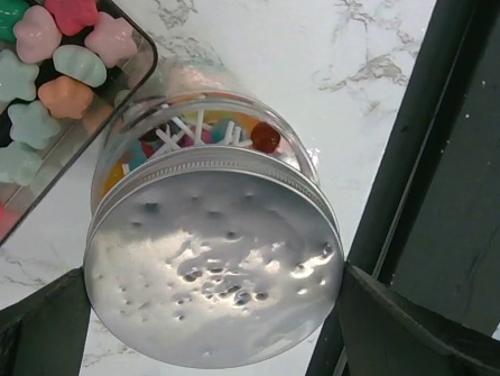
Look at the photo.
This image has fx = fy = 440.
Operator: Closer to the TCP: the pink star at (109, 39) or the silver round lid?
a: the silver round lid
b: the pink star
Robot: a
